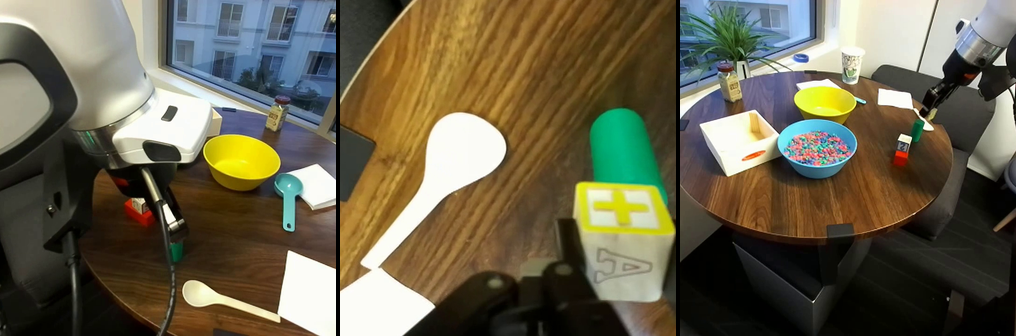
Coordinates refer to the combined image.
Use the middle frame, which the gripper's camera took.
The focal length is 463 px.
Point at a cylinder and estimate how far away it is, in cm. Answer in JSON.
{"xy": [623, 149], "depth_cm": 20.0}
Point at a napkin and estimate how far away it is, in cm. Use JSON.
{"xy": [360, 321], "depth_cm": 34.7}
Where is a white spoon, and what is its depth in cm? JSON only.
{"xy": [461, 151], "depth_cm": 23.7}
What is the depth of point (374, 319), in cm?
34.5
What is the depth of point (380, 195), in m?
0.270
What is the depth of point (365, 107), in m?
0.234
